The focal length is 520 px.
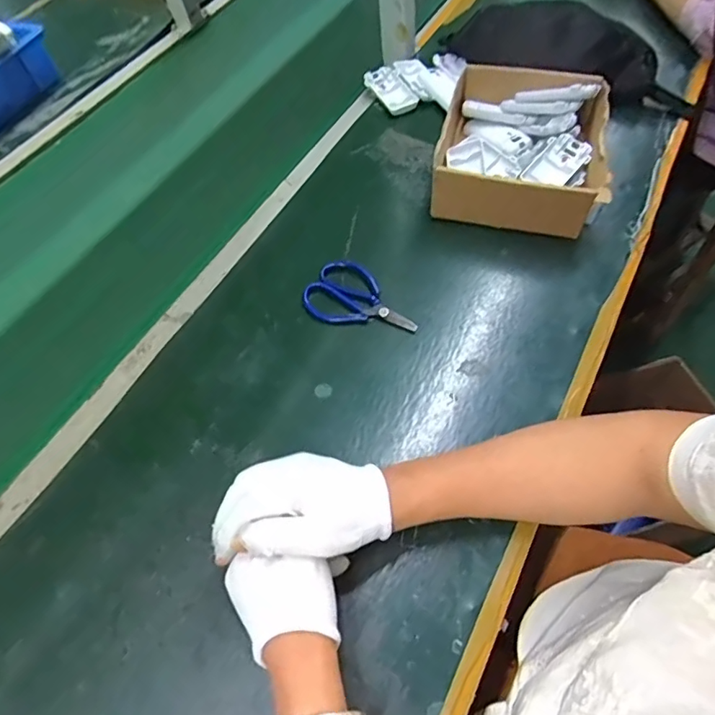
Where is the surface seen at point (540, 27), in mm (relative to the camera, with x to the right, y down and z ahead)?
(234, -423, 668)

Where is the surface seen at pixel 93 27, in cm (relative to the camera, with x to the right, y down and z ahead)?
(-52.3, -65.2, 103.1)

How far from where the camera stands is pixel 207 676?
39.6cm

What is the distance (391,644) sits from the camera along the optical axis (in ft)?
1.315

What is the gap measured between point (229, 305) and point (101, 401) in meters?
0.163

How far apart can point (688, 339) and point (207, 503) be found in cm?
158.4

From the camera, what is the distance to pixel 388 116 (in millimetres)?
728

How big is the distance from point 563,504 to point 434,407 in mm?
143

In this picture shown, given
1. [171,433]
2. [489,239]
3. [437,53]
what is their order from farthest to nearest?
1. [437,53]
2. [489,239]
3. [171,433]

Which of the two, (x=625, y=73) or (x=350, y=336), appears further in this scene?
(x=625, y=73)

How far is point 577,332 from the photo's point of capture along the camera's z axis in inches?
21.27

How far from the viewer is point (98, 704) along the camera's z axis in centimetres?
39.0

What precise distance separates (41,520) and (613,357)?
1327 mm

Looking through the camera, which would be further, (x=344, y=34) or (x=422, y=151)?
(x=344, y=34)

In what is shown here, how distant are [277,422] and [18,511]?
9.72 inches

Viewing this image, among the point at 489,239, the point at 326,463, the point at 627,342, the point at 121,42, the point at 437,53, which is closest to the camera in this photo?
the point at 326,463

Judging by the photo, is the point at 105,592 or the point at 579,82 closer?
the point at 105,592

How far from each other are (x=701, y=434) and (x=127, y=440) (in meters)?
0.486

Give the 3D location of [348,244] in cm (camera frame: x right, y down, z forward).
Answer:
(-1.1, -13.3, 61.7)

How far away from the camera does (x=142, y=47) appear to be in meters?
0.912

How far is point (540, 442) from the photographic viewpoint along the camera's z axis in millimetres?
420

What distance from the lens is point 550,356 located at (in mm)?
528

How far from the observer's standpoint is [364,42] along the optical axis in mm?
835
